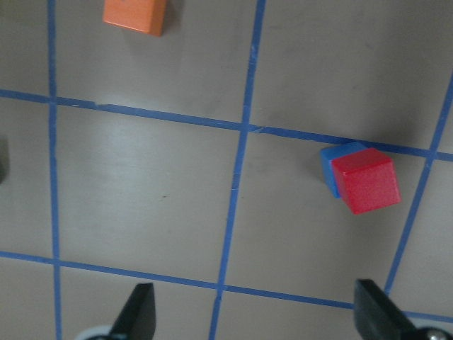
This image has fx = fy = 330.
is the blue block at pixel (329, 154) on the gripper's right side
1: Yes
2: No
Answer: 1
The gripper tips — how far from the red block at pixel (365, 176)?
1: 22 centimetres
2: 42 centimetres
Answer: 1
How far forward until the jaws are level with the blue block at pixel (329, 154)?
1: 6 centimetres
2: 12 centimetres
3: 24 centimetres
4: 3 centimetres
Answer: 3
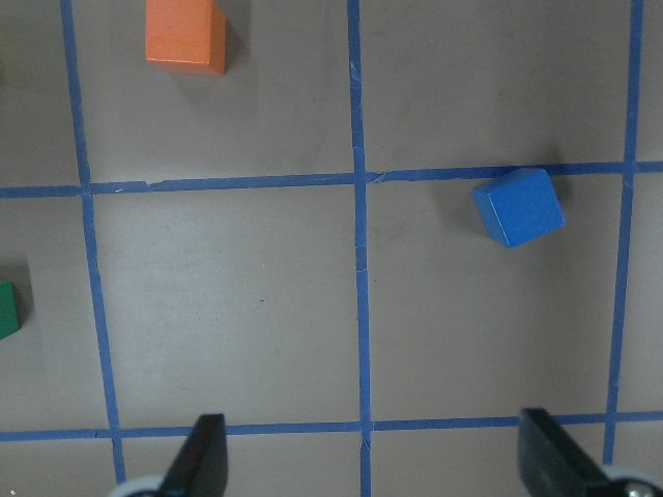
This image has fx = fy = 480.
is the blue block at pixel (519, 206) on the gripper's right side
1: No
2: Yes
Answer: 2
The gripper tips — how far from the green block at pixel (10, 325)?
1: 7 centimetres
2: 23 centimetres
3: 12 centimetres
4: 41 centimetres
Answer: 4
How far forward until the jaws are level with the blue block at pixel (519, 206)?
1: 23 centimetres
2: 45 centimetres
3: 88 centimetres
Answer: 1
